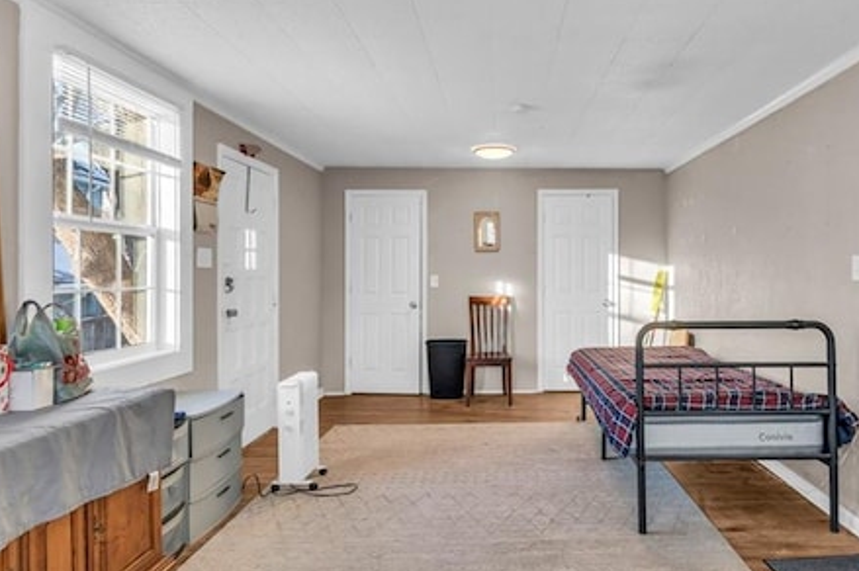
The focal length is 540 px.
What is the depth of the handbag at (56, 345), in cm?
189.8
